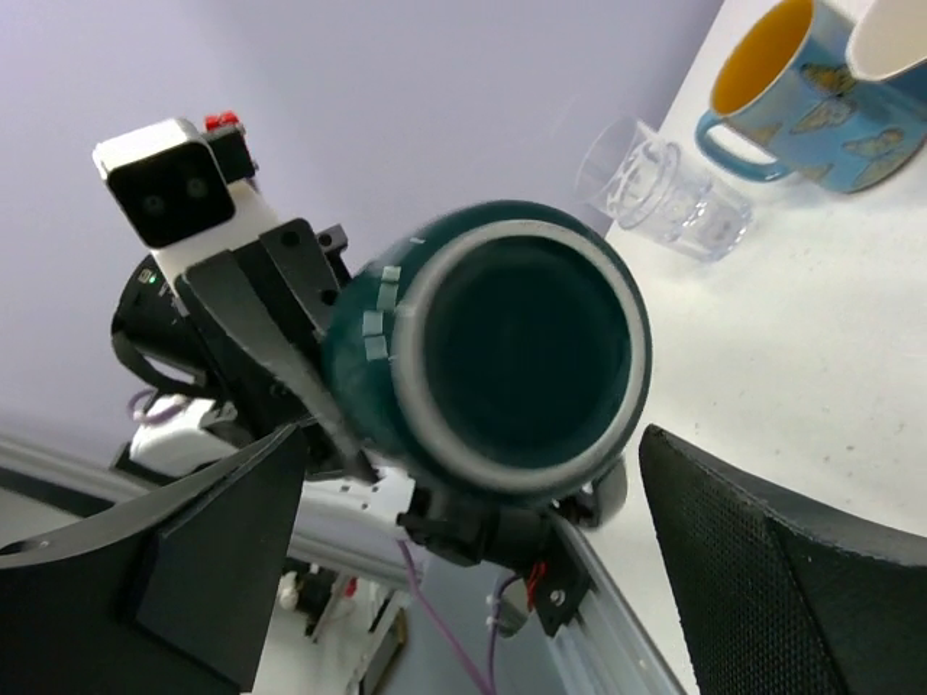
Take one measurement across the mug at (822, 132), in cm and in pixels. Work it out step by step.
Actual size ≈ 13.2 cm
Opposite edges: (738, 48), (874, 184)
Size in the image = √((874 − 738)² + (184 − 48)²) = 192 px
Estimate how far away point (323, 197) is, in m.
0.733
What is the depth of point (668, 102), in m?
0.781
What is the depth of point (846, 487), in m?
0.321
